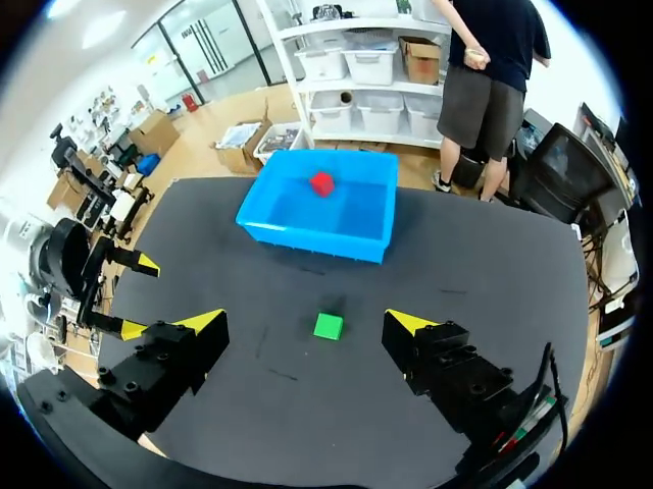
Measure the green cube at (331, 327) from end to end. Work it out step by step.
True span ≈ 3.2 cm
Edges: (316, 323), (341, 330)
Apparent span = √((341 - 316)² + (330 - 323)²) = 26 px
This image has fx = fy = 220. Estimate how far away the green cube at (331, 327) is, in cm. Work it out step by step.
Depth = focal length · true span / apparent span = 220 · 3.2 / 26 = 27.1 cm
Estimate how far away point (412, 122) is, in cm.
111.7
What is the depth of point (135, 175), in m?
2.028
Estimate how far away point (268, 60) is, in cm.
228.6
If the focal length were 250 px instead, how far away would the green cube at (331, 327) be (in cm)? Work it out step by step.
Depth = focal length · true span / apparent span = 250 · 3.2 / 26 = 30.8 cm
